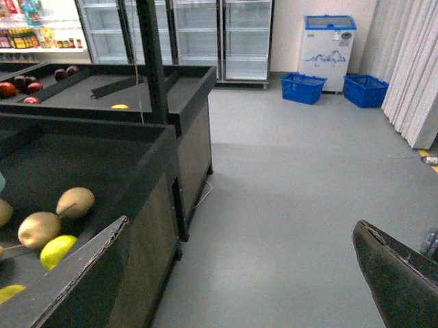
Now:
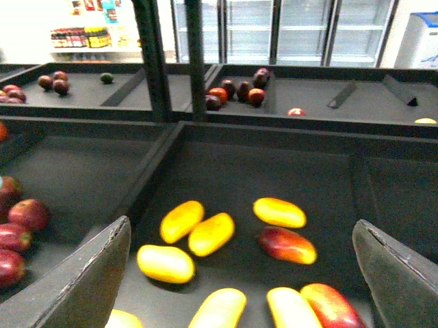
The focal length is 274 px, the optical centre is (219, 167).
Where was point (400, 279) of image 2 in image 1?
on the gripper
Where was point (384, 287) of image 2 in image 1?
on the gripper
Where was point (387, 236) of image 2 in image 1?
on the gripper
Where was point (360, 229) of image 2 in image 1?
on the gripper
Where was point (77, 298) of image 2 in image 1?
on the gripper
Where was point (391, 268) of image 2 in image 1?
on the gripper
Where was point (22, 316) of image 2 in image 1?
on the gripper
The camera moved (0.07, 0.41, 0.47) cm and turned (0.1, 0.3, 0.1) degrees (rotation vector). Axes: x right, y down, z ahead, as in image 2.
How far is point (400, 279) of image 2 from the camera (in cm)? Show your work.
Match in image 1: it moves with the camera, so can't triangulate
Depth ≈ 7.7 cm
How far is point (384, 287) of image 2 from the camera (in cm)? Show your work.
Match in image 1: it moves with the camera, so can't triangulate
Depth ≈ 8.3 cm
